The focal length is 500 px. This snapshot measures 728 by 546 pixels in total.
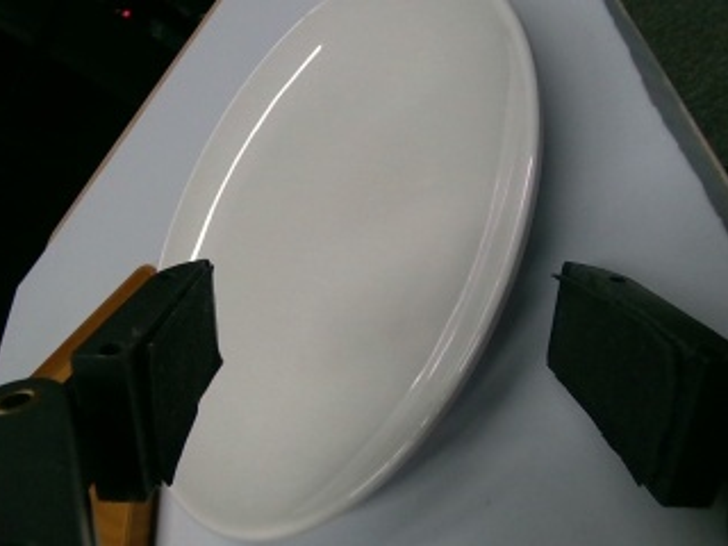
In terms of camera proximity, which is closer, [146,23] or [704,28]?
[704,28]

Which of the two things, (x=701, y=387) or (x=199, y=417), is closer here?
(x=701, y=387)

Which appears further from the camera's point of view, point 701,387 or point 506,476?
point 506,476

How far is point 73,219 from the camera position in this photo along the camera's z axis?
0.55 meters

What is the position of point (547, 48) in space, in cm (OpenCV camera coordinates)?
(5.1, -6.3, 14.0)

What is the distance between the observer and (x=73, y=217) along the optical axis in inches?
21.94

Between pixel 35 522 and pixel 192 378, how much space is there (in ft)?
0.13

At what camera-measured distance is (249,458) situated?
0.539 feet

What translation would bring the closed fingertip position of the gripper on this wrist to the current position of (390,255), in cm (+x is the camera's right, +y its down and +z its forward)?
(0.4, -1.2, 3.8)

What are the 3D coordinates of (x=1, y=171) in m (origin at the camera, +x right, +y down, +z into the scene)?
(-0.945, -0.264, 1.234)

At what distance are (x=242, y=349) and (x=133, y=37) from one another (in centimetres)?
158.5

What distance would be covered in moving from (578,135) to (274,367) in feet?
0.40

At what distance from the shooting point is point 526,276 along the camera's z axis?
0.12 metres

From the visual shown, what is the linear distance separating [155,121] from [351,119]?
0.31m

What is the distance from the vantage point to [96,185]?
1.718ft

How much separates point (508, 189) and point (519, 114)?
0.058 ft

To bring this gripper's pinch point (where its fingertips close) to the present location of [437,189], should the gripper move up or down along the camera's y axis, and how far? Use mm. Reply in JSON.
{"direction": "up", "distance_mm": 31}

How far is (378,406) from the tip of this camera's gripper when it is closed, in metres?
0.04

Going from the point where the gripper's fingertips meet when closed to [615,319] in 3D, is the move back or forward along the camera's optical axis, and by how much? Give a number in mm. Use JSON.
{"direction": "back", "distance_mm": 37}

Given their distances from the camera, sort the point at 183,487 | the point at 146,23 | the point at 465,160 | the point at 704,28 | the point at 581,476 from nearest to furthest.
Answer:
1. the point at 581,476
2. the point at 465,160
3. the point at 183,487
4. the point at 704,28
5. the point at 146,23

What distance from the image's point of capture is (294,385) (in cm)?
16.3

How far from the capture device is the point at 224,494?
6.21 inches

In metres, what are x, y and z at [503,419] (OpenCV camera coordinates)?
(0.031, 0.033, 0.113)

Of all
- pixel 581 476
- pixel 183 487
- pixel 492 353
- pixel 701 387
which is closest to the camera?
pixel 701 387

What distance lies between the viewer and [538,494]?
4.03 inches

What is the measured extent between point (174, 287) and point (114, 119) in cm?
156.2

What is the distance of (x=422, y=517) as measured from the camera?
119 mm
